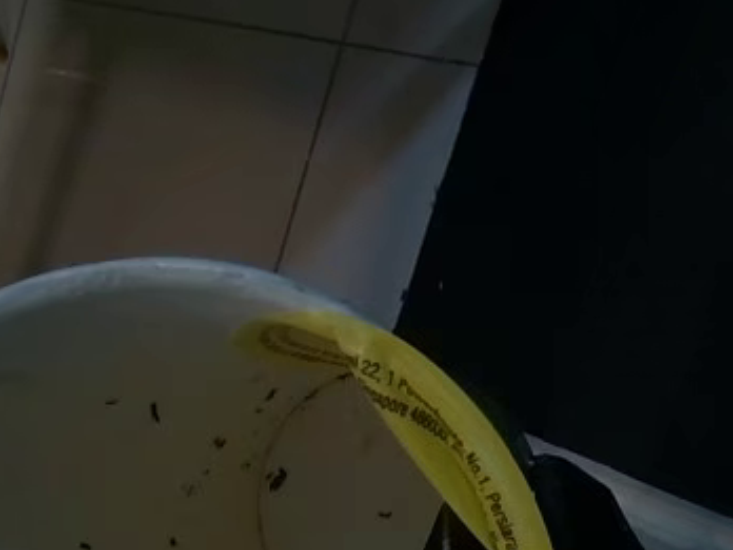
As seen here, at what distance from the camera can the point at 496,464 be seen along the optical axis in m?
0.066

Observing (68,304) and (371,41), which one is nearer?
(68,304)

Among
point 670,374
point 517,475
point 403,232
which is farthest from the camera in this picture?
point 403,232

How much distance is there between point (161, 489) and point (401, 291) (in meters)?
0.681

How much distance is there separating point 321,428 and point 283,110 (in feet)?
2.710

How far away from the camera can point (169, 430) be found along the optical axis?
124mm

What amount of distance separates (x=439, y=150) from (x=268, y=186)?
0.211m

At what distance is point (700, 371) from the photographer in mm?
589

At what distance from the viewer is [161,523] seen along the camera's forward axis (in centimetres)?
13.5

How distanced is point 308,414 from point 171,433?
2.4 centimetres

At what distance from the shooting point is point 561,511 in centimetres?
7.0

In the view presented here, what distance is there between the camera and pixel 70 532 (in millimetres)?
122

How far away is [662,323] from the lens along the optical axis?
0.620 metres

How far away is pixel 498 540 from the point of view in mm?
67

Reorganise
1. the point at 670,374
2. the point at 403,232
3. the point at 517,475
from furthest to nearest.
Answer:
the point at 403,232 > the point at 670,374 > the point at 517,475

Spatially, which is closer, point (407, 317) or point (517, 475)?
point (517, 475)

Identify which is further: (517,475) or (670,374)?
(670,374)

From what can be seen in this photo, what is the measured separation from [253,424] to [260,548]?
0.026m

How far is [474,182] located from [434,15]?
0.177 m

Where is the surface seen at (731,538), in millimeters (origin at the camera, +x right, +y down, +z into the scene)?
(250, 179, 550)

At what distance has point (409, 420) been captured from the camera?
69 millimetres

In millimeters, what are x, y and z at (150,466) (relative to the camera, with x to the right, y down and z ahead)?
(-32, 29, 128)

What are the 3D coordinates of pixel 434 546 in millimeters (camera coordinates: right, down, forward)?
(6, 24, 72)
